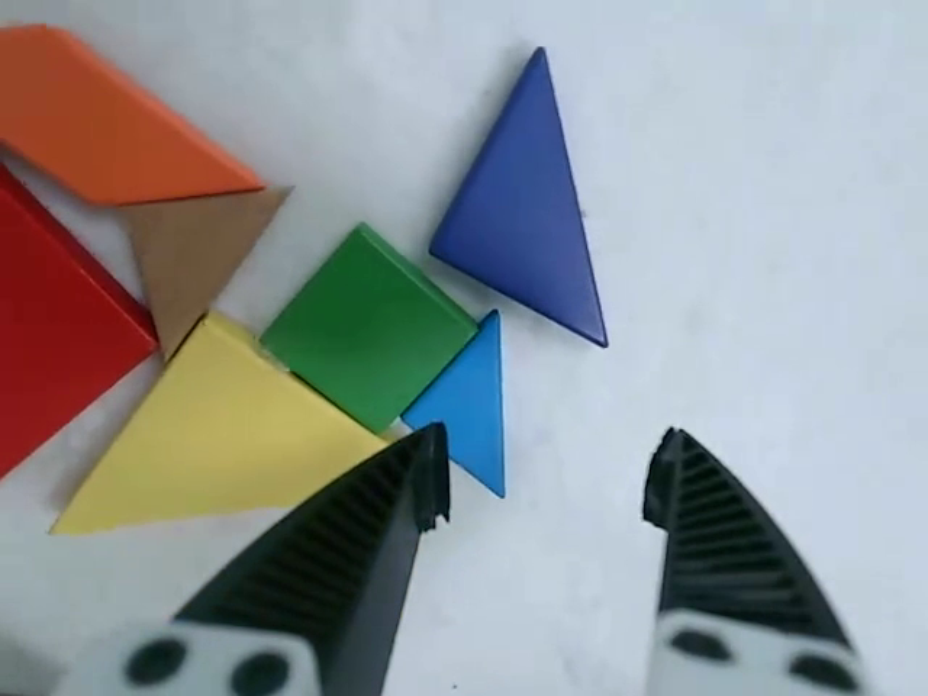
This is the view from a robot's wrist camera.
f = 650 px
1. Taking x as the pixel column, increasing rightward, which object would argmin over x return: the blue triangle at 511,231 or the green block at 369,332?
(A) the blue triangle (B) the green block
B
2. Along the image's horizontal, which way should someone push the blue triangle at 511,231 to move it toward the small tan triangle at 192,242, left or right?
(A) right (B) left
B
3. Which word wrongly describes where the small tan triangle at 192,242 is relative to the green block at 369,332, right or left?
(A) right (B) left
A
